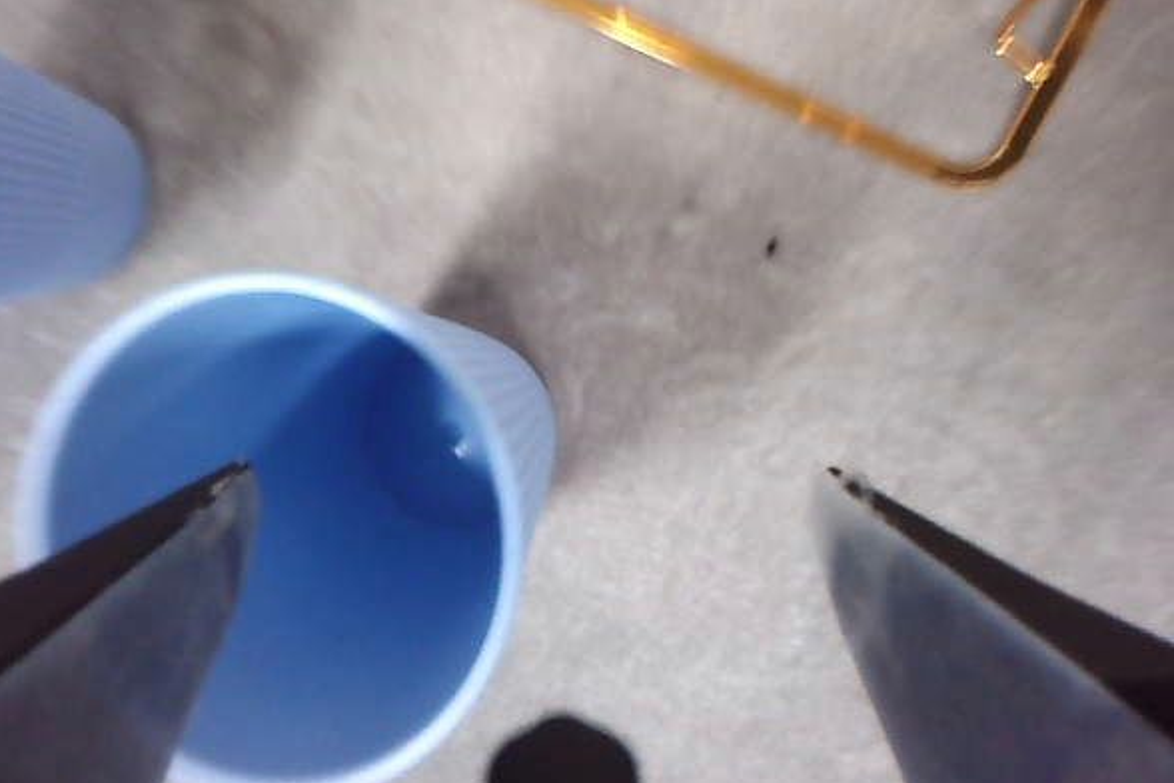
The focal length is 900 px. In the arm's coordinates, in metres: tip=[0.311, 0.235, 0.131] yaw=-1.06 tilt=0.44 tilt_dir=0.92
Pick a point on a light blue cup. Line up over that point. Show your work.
Light blue cup: at (396, 430)
Spot straight below the gripper: (631, 440)
Error right in the picture ≈ -0.064 m
Error up in the picture ≈ 0.000 m
Picture right, in the arm's axes = (cos(yaw), sin(yaw)) = (cos(-1.06), sin(-1.06)) = (0.489, -0.872)
Picture up, in the arm's axes = (-sin(yaw), cos(yaw)) = (0.872, 0.489)
Move = error right * picture right + error up * picture up = -0.064 * (0.489, -0.872) + 0.000 * (0.872, 0.489) = (-0.031, 0.056) m
New position = tip + move = (0.311, 0.235) + (-0.031, 0.056) = (0.280, 0.291) m
Distance to move = sqrt((-0.031)^2 + 0.056^2) = 0.064 m
Lined up before the move (within 0.02 m)? 0.064 >= 0.02, so no
